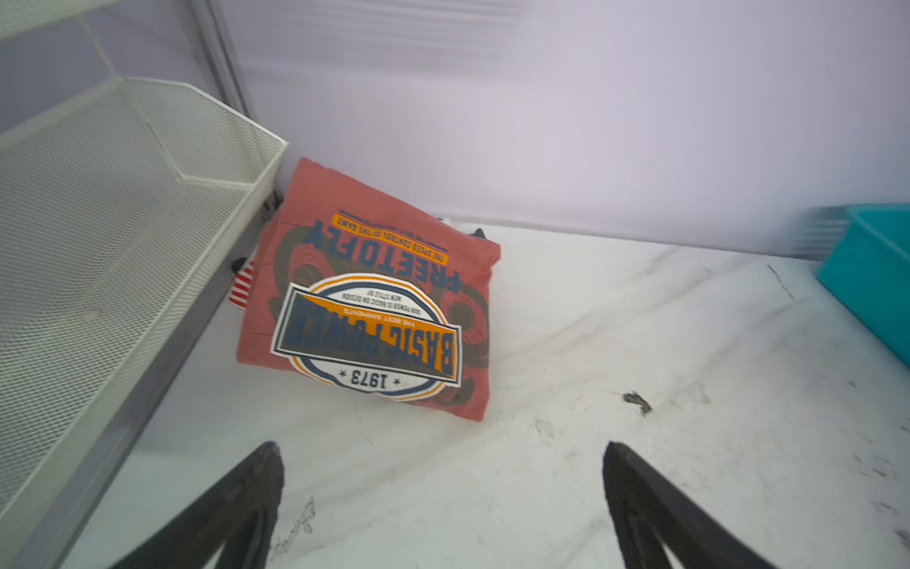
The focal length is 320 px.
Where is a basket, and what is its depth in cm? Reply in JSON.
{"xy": [159, 176], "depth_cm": 31.5}
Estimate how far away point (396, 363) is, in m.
0.299
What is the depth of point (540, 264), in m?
0.485
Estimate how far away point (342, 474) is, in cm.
29.8
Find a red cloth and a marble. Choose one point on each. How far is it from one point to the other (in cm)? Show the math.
Red cloth: at (339, 230), depth ≈ 32.1 cm
Marble: at (775, 429), depth ≈ 35.4 cm
Gap across the image ≈ 51.6 cm
Depth gap = 35.4 − 32.1 = 3.3 cm
Straight-line distance = √(gap across the image² + depth gap²) = √(51.6² + 3.3²) = 51.7 cm
